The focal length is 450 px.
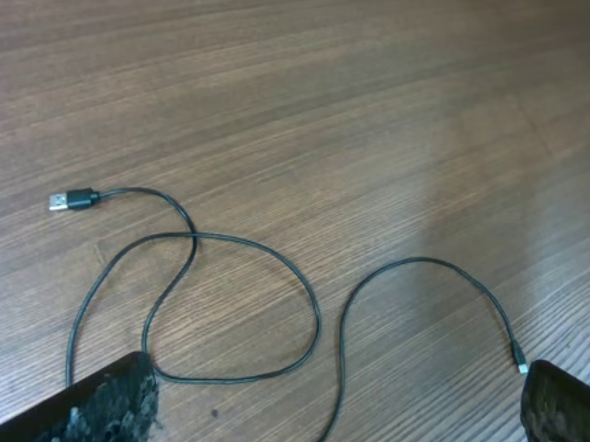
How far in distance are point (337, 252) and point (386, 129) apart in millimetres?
149

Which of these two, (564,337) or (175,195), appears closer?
(175,195)

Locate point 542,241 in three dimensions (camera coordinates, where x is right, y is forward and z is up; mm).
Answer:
(264, 445, -22)

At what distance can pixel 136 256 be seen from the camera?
1.159 feet

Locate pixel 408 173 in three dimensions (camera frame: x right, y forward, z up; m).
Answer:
(0.115, 0.439, 0.048)

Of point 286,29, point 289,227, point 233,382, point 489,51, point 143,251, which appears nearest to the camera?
point 233,382

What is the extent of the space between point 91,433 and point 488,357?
381 millimetres

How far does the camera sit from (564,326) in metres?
0.412

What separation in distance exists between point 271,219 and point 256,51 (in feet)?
0.597

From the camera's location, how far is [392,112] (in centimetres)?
46.3

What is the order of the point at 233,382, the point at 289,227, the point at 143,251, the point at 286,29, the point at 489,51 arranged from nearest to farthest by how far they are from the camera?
the point at 233,382 < the point at 143,251 < the point at 289,227 < the point at 286,29 < the point at 489,51

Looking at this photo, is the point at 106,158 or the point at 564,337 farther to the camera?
the point at 564,337

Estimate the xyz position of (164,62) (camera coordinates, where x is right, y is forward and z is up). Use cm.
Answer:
(-11.8, 42.3, 14.6)

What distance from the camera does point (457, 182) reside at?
0.448 metres

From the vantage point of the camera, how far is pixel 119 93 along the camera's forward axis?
40.2 cm

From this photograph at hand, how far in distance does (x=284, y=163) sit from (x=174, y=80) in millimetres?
125

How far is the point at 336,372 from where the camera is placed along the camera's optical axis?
35.1 centimetres

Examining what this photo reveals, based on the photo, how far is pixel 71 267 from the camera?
34.1 cm

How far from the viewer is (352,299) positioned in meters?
0.375

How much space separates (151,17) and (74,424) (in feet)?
1.454

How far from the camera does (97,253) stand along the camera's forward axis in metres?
0.348

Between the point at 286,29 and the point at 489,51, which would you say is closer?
the point at 286,29

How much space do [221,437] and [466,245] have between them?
0.901ft
